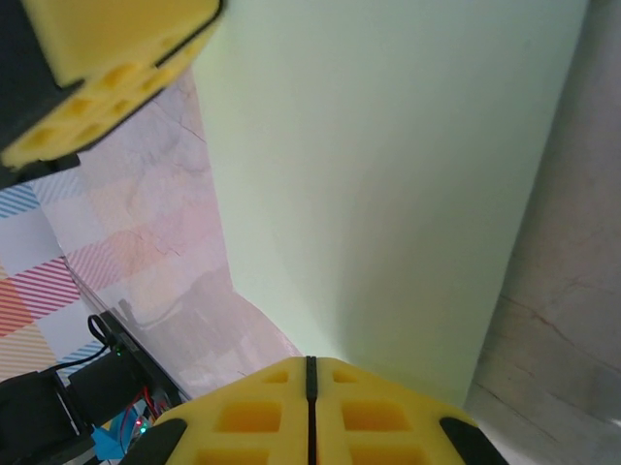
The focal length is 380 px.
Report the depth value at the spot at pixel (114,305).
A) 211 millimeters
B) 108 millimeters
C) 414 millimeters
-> C) 414 millimeters
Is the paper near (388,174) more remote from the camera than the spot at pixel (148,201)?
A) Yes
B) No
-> B) No
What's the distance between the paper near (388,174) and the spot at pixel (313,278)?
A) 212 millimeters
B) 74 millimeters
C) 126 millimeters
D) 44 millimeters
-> D) 44 millimeters
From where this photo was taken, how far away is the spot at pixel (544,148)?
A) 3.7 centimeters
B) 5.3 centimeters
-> B) 5.3 centimeters
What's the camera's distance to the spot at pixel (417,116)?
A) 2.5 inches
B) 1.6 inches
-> A) 2.5 inches
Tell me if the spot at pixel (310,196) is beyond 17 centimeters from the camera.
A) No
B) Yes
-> A) No
